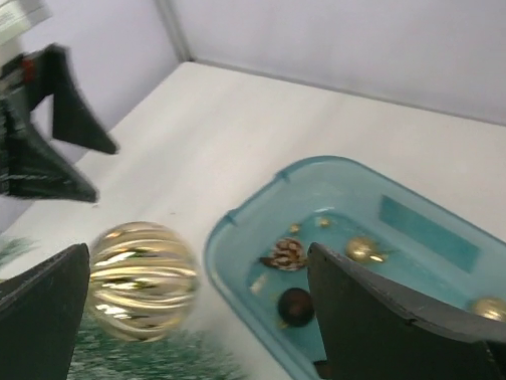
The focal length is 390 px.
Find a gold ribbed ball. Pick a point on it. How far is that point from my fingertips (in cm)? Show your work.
Where the fingertips would meet: at (197, 252), depth ≈ 14.9 cm
Gold ribbed ball: at (143, 285), depth ≈ 22.4 cm
Forward = object depth - fingertip depth = 22.4 - 14.9 = 7.5 cm
Right of the fingertips ≈ -3.1 cm
Down from the fingertips ≈ 2.7 cm
Distance = √(forward² + right² + down²) = √(7.5² + (-3.1)² + 2.7²) = 8.6 cm
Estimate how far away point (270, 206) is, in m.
0.554
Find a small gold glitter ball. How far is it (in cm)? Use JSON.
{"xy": [493, 308], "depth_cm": 41.2}
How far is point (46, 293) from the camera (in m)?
0.108
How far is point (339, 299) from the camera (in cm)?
11.3
